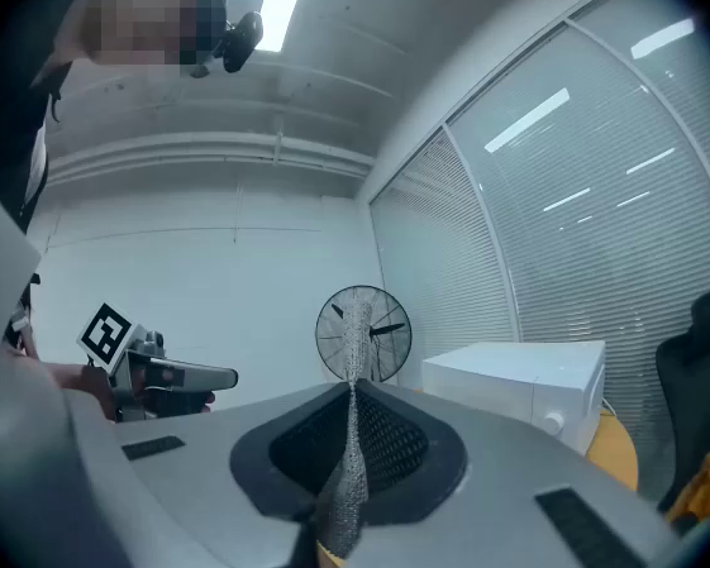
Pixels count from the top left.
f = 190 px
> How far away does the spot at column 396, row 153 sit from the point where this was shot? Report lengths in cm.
I'd estimate 153.5cm.
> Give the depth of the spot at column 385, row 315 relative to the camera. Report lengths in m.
The depth is 1.410m.
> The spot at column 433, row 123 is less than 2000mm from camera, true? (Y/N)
Y.
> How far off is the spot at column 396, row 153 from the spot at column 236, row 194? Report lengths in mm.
My estimate is 1629mm.
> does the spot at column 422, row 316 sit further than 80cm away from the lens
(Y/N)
Y.
